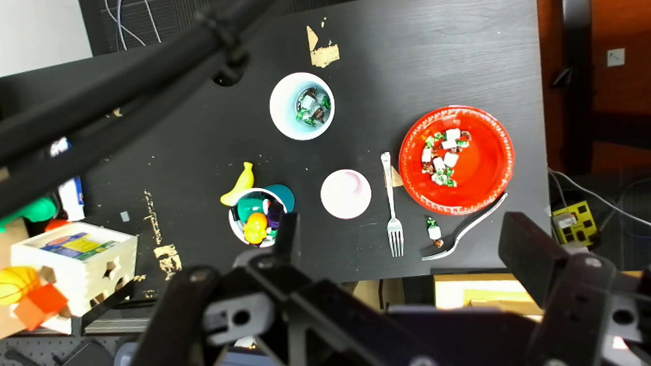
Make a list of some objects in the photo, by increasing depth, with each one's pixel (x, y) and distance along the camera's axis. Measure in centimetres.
orange toy fruit: [254, 230], 57.3 cm
white cup: [284, 96], 58.9 cm
toy basketball: [16, 282], 61.4 cm
orange toy block: [42, 303], 62.3 cm
wrapped candy: [452, 134], 62.7 cm
pink lid: [346, 193], 63.1 cm
red plate: [483, 170], 63.2 cm
wrapped candy: [450, 159], 63.5 cm
wrapped candy: [426, 152], 63.7 cm
wrapped candy: [303, 115], 64.1 cm
wrapped candy: [439, 179], 64.3 cm
white wooden box: [86, 263], 64.5 cm
wrapped candy: [434, 232], 67.9 cm
yellow plastic part: [245, 181], 68.3 cm
silver fork: [394, 229], 69.0 cm
white tube: [70, 192], 74.8 cm

